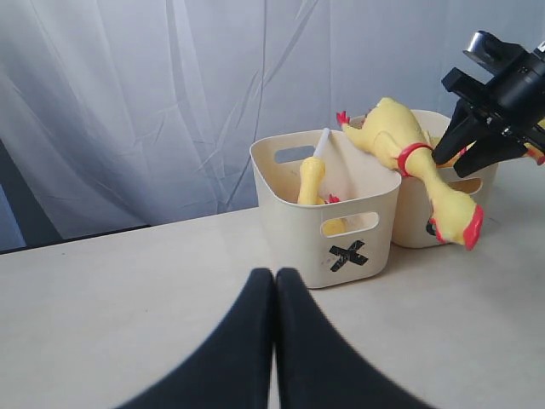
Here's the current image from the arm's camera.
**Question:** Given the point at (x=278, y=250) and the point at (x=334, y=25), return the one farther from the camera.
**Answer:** point at (x=334, y=25)

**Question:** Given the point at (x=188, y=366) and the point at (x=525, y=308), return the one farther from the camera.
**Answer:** point at (x=525, y=308)

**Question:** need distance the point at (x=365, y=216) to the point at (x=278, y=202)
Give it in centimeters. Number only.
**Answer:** 12.2

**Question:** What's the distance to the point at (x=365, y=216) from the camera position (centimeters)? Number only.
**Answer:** 56.2

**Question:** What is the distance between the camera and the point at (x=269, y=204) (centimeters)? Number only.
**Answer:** 58.9

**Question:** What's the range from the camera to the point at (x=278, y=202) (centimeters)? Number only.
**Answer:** 53.2

